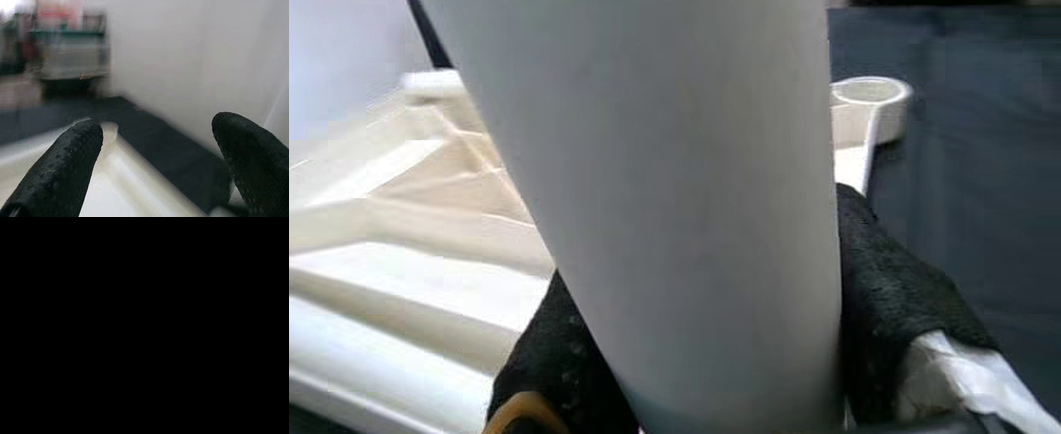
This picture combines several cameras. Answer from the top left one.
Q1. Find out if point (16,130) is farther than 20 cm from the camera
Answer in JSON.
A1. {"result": true}

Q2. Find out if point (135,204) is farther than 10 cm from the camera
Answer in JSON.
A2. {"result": true}

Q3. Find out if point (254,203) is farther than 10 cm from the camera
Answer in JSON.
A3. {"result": false}

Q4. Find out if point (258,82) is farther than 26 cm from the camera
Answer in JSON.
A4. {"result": true}

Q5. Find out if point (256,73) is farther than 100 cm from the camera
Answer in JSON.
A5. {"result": false}

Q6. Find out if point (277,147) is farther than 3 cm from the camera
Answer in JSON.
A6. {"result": true}

